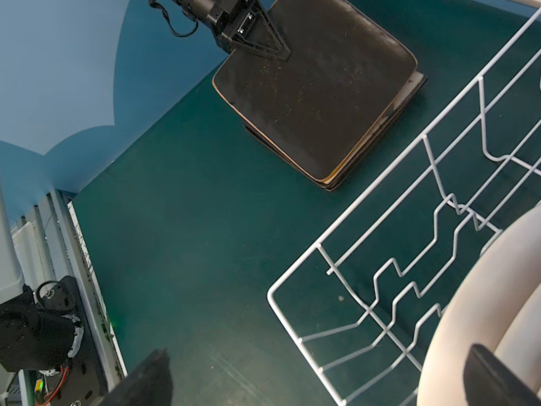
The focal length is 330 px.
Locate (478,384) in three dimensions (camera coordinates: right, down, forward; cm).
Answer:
(5.1, 4.1, 7.9)

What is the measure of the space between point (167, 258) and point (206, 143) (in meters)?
0.19

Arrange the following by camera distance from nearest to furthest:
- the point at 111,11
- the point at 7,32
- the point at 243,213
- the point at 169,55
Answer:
the point at 243,213 → the point at 7,32 → the point at 111,11 → the point at 169,55

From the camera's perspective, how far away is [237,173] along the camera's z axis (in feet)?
1.77

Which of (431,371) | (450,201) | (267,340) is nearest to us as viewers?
(431,371)

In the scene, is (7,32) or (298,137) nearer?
(298,137)

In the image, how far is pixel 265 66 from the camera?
0.44 metres

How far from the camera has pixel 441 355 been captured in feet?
0.59

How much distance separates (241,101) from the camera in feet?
1.48

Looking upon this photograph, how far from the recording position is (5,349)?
432 mm

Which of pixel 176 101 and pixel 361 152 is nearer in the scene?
pixel 361 152

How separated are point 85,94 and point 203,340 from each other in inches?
19.09

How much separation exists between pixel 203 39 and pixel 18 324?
540 millimetres

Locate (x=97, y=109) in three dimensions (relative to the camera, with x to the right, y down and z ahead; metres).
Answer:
(-0.332, -0.174, 0.681)

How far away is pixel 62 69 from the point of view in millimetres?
612

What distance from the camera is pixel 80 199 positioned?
684 mm

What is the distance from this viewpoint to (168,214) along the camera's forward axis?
0.57 metres

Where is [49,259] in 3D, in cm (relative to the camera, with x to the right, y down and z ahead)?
(-37.9, 8.7, 64.0)

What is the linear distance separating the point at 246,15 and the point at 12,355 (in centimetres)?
47.3

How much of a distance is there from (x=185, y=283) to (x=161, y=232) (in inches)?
3.96

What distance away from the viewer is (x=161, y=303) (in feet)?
1.65

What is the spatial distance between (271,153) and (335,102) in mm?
138
